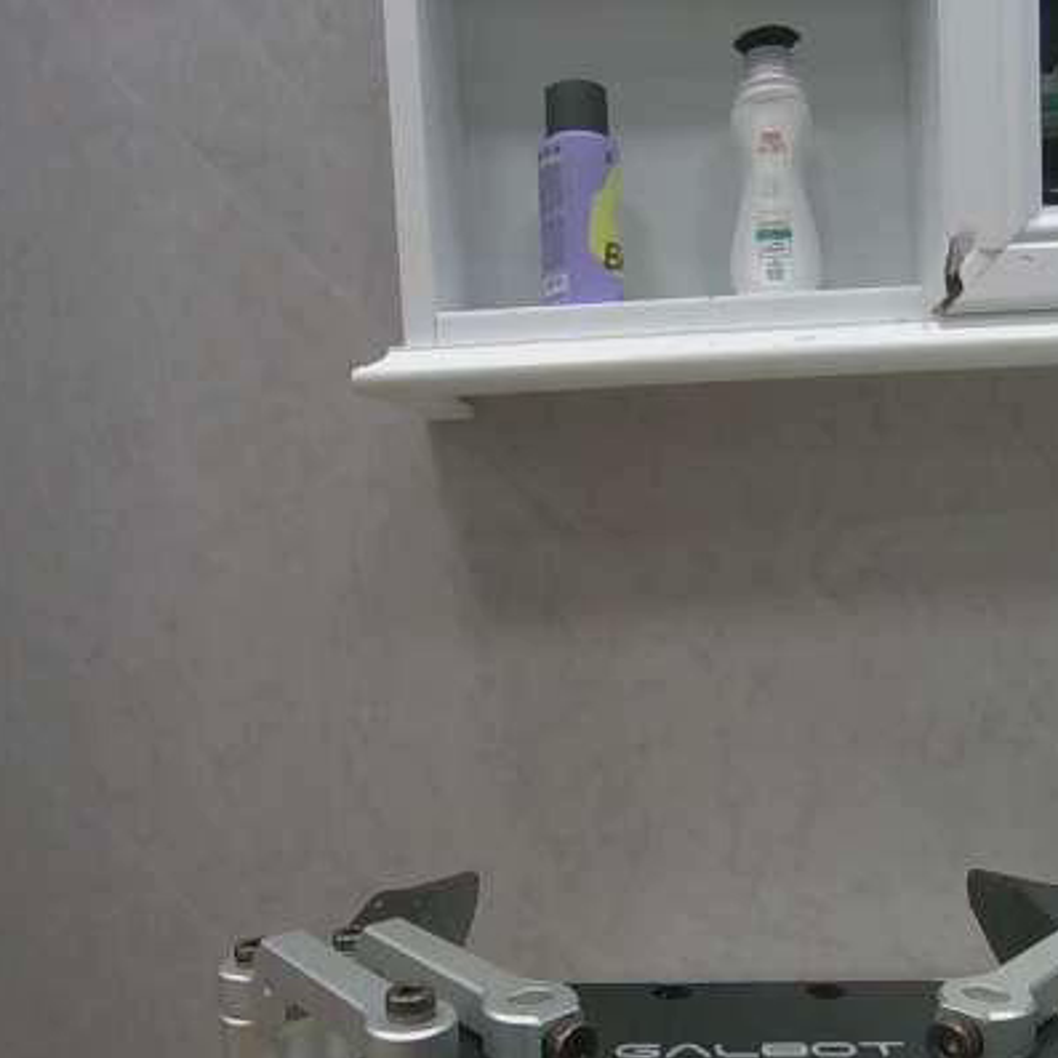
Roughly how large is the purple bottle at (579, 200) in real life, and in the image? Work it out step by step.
Real size ≈ 11.9 cm
Opposite edges: (576, 80), (583, 301)
Size in the image = √((583 − 576)² + (301 − 80)²) = 221 px
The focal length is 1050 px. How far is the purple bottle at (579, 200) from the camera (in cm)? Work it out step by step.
Distance = focal length × real size ÷ size in the image = 1050 × 11.9 ÷ 221 = 56.5 cm
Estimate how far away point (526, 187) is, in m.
0.621
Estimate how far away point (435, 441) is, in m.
0.652
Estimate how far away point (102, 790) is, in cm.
69.5
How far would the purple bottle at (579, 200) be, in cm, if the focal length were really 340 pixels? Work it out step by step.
Distance = focal length × real size ÷ size in the image = 340 × 11.9 ÷ 221 = 18.3 cm
